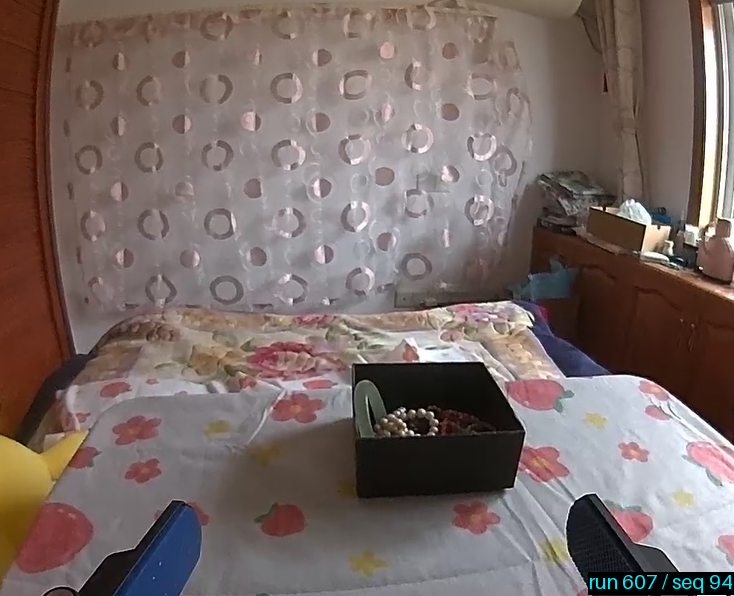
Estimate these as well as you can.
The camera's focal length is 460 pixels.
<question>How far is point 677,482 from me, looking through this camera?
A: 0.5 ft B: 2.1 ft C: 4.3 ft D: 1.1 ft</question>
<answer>D</answer>
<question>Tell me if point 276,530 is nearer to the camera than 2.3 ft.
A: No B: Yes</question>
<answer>B</answer>
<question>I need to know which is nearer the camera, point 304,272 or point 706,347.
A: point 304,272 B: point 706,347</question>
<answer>B</answer>
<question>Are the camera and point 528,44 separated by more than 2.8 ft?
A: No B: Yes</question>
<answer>B</answer>
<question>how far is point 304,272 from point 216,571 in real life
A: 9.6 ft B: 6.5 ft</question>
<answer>B</answer>
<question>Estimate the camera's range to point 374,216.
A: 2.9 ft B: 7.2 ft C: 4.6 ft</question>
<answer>B</answer>
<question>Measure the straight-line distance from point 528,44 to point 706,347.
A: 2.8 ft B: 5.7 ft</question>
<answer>B</answer>
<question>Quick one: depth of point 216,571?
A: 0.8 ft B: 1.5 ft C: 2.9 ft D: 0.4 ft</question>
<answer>A</answer>
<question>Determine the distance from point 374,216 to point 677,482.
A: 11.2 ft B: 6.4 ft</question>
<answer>B</answer>
